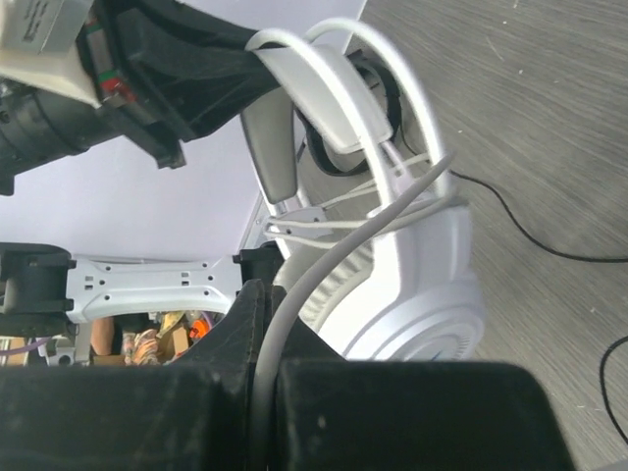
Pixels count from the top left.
(1) how much farther is the spot at pixel (x=541, y=65) compared to the spot at pixel (x=287, y=272)
(A) 173 millimeters
(B) 82 millimeters
(C) 39 millimeters
Solution: (B) 82 millimeters
